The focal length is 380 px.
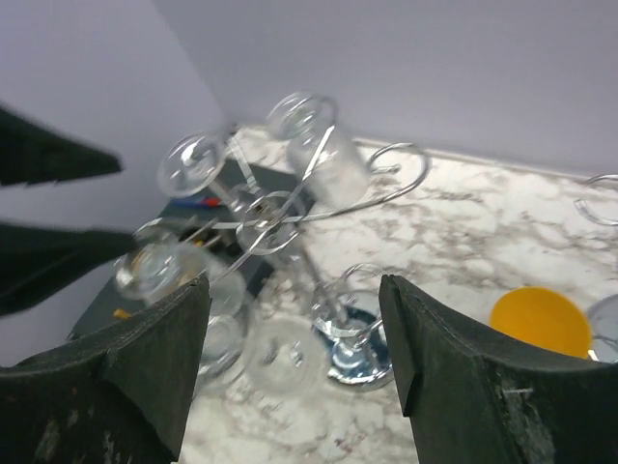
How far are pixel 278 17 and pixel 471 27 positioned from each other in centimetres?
30.8

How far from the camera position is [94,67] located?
0.665 metres

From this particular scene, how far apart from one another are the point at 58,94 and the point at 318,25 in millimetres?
449

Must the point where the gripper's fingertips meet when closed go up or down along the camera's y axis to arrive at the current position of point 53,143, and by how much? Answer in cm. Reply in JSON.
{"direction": "up", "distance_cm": 7.7}

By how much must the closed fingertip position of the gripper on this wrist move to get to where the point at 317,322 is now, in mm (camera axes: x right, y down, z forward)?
(14, 115, 435)

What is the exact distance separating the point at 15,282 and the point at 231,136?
77.1cm

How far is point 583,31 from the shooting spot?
431mm

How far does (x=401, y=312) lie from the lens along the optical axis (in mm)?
124

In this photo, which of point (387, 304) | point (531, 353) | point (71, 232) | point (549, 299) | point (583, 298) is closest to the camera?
point (531, 353)

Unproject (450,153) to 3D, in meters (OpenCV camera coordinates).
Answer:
(0.252, -0.148, 0.686)

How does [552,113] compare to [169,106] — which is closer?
[552,113]

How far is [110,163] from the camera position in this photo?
0.264 meters

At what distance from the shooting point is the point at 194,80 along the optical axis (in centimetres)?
84.8

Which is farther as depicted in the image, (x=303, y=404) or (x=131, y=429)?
(x=303, y=404)

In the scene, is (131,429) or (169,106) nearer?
(131,429)

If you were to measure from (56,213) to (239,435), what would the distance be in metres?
0.501

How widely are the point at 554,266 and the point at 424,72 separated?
343mm

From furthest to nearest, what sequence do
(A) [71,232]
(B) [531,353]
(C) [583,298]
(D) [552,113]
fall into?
1. (D) [552,113]
2. (C) [583,298]
3. (A) [71,232]
4. (B) [531,353]

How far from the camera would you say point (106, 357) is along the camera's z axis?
7.6 cm

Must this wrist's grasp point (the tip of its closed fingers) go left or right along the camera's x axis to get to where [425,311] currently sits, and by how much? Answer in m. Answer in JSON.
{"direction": "right", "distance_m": 0.036}

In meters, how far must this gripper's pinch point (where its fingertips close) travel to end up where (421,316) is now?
0.059

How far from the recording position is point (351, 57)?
62.4 cm

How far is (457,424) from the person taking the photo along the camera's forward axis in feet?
0.252

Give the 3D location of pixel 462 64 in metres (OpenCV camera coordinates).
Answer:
(0.215, -0.244, 0.538)

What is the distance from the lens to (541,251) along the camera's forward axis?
543 mm

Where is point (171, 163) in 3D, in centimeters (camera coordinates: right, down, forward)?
(-13.4, -6.8, 36.1)

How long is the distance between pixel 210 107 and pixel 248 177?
0.294m
